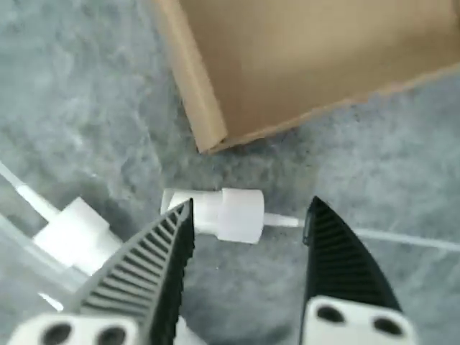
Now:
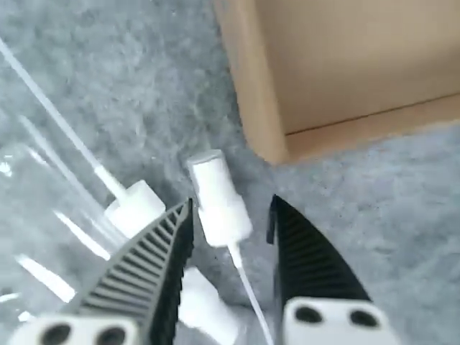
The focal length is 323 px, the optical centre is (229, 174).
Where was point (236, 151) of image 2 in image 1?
[188, 162]
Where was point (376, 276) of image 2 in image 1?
hidden
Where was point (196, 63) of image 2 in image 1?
[136, 71]
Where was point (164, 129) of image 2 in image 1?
[104, 142]
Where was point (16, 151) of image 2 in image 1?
out of view
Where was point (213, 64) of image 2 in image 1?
[154, 70]
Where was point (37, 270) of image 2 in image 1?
out of view
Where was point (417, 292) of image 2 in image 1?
hidden
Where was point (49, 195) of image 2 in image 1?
out of view
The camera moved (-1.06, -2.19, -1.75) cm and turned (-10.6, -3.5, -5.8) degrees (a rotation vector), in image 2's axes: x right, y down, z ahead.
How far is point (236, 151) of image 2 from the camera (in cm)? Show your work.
In image 1: (188, 162)
Lens distortion: small
Corrected for the turn = (188, 162) rotated by (10.6, 3.5, 5.8) degrees = (212, 98)
Disparity in y = 98 - 151 = -53 px
Pixels from centre = 98 - 174 = -76 px
Depth = (focal length * move down - pixels from centre * move ahead) / disparity = (323 * (-2.19) - (-76) * (-1.75)) / (-53) = (-707.37 - 133) / (-53) = -840.37 / (-53) = 15.9 cm
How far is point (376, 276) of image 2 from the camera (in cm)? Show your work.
In image 1: hidden, so can't triangulate
Estimated depth ≈ 17.0 cm
